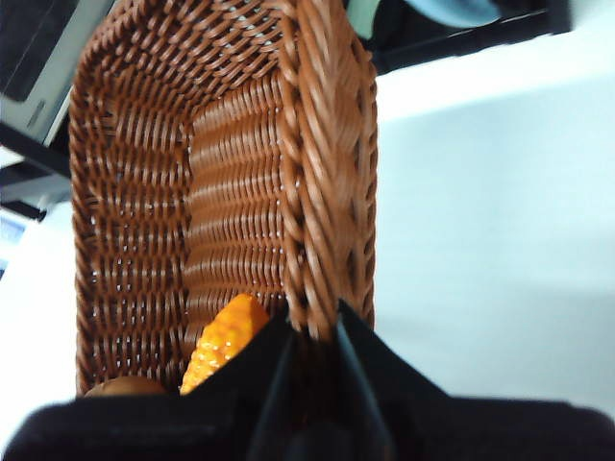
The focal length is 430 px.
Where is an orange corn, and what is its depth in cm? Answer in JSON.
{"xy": [240, 321], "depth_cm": 19.2}
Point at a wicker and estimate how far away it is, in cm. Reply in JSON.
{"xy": [223, 115], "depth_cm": 24.1}
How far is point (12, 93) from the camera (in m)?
0.535
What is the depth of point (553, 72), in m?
0.359
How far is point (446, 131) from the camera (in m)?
0.398
